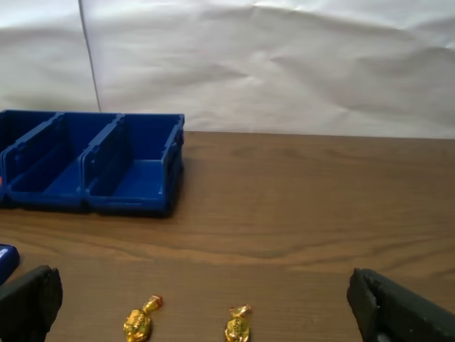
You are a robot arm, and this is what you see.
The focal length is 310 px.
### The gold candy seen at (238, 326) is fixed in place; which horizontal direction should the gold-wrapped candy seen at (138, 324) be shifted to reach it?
Right

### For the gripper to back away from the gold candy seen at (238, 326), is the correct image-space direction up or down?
Up

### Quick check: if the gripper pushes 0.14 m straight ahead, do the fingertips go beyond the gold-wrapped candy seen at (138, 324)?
Yes

